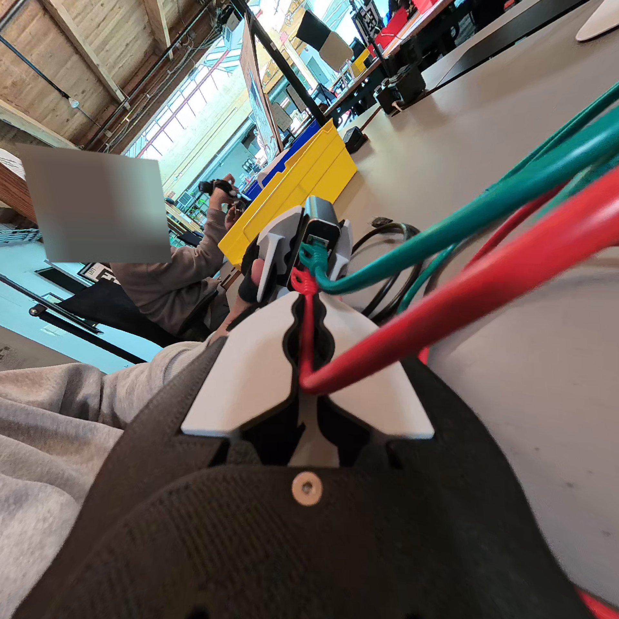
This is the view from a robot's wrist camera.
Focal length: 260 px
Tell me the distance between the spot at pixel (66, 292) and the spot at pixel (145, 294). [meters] 4.771
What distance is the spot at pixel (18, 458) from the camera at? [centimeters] 21.7
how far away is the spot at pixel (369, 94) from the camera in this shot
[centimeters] 245.1
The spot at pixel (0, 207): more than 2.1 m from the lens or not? yes
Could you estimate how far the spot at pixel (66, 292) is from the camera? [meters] 4.377
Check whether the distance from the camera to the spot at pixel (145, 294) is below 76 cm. no
